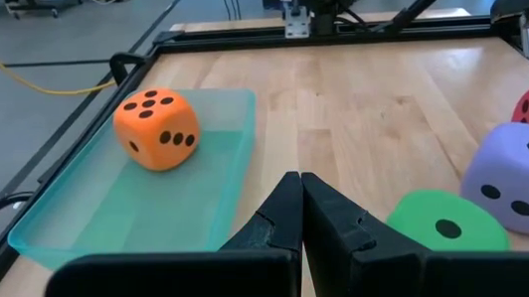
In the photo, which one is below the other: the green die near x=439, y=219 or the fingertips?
The green die near x=439, y=219.
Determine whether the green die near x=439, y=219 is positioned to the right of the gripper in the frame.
Yep.
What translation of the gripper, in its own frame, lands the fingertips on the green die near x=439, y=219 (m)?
Right by 0.113 metres, down by 0.088 metres, forward by 0.102 metres.
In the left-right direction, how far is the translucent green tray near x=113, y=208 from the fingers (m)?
Left by 0.194 metres.
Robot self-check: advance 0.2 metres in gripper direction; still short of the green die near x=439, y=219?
Nope.
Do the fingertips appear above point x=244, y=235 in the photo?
Yep.
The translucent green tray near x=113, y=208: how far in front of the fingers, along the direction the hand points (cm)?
Approx. 22.3 centimetres.
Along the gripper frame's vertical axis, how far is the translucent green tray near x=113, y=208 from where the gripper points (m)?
Down by 0.161 metres.
